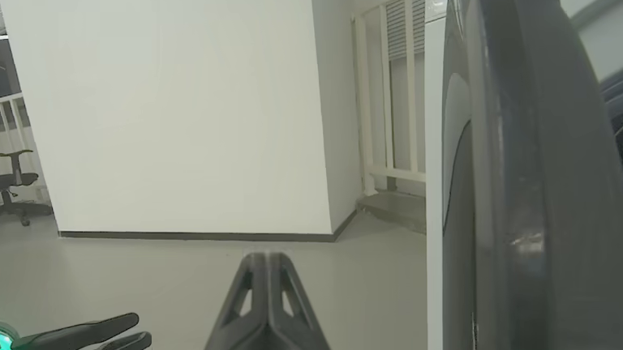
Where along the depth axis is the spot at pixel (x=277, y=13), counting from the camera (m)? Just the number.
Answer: 1.781
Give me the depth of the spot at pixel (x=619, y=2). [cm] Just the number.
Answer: 37.2
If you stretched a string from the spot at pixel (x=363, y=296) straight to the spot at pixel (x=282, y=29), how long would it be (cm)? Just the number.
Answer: 115.3
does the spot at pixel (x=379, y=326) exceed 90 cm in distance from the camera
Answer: Yes.
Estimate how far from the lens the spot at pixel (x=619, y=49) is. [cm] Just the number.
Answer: 37.9
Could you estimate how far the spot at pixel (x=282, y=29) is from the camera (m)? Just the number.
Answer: 1.785
